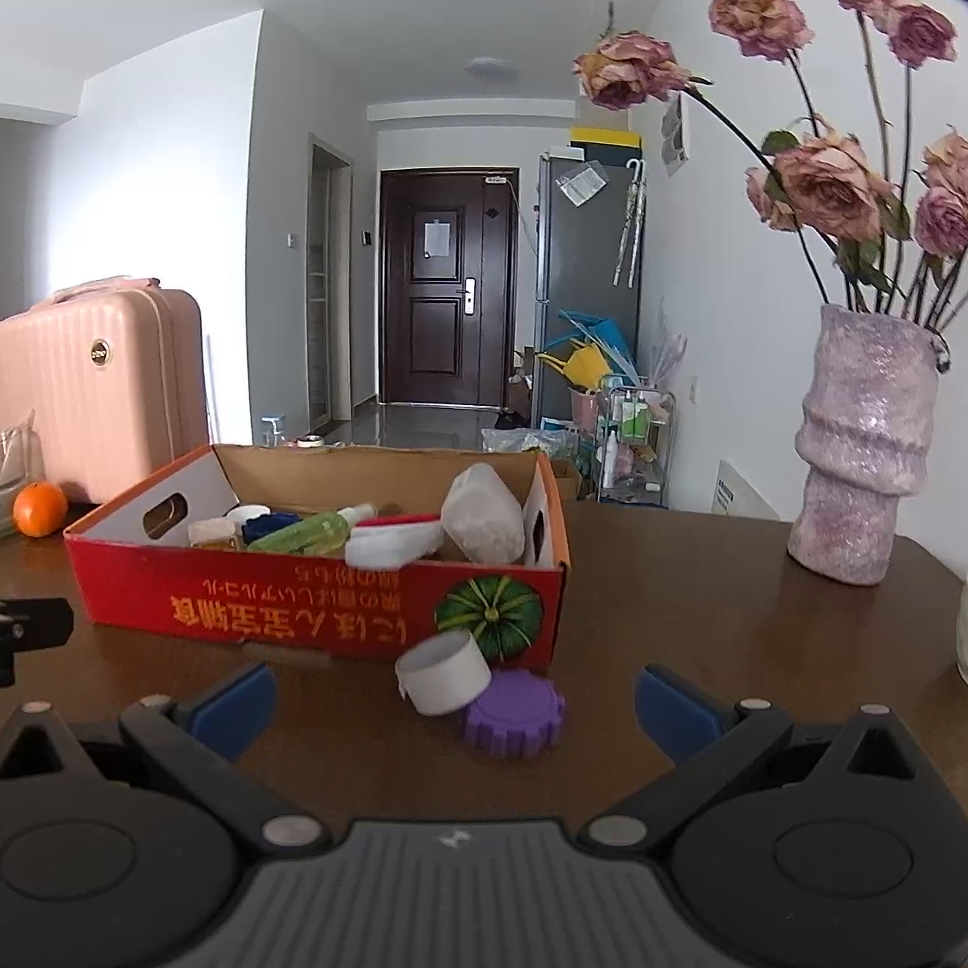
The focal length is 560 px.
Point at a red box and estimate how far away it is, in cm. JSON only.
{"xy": [139, 576], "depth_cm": 31.2}
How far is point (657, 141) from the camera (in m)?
2.008
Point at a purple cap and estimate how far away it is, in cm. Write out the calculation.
Location: (515, 717)
Opposite edges: (465, 713), (564, 713)
Apparent size = 564 - 465 = 99 px
Actual size ~ 4.9 cm
Depth = focal length * actual size / apparent size = 560 * 4.9 / 99 = 27.7 cm
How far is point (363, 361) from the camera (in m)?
4.405
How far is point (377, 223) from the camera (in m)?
4.199
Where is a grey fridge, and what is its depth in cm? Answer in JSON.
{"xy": [577, 240], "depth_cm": 258.7}
